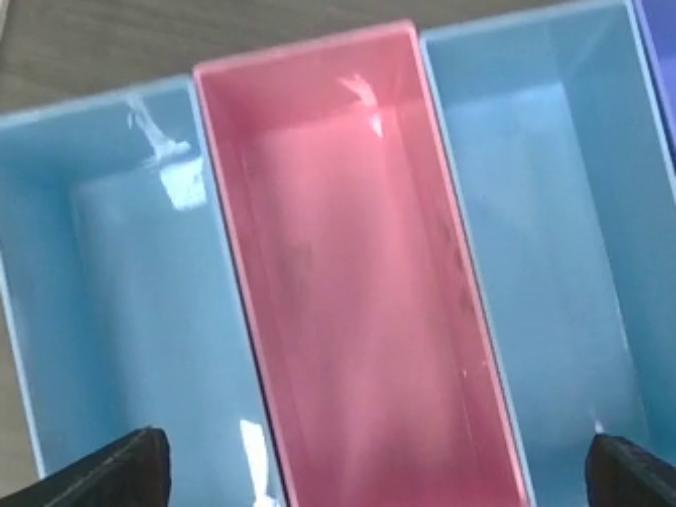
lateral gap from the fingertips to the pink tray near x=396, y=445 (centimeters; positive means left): -0.6
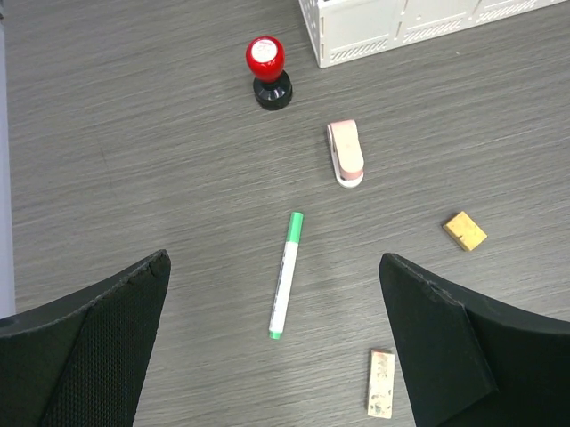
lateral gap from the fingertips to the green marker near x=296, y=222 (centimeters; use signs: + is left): -1.5
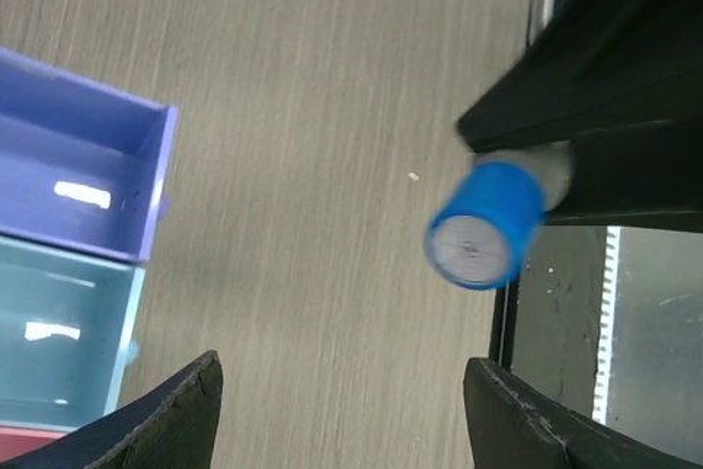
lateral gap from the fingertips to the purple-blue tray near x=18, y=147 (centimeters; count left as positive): 17.1
